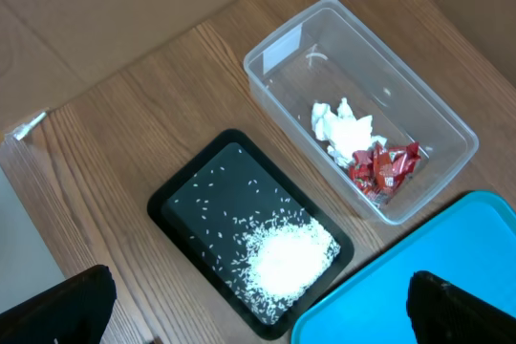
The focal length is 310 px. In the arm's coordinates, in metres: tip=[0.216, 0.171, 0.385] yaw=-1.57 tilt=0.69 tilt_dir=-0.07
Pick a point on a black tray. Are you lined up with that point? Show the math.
Black tray: at (248, 191)
Where the gripper would land if lowered vertically: (245, 252)
Error right in the picture ≈ 0.004 m
Error up in the picture ≈ 0.095 m
Picture right, in the arm's axes = (cos(yaw), sin(yaw)) = (cos(-1.57), sin(-1.57)) = (0.001, -1.000)
Picture up, in the arm's axes = (-sin(yaw), cos(yaw)) = (1.000, 0.001)
Move = error right · picture right + error up · picture up = 0.004 · (0.001, -1.000) + 0.095 · (1.000, 0.001) = (0.095, -0.004) m
Goal = tip + move = (0.216, 0.171) + (0.095, -0.004) = (0.311, 0.167) m
Distance to move = √(0.095² + (-0.004)²) = 0.095 m
Lined up (within 0.02 m)? 0.095 ≥ 0.02, so no
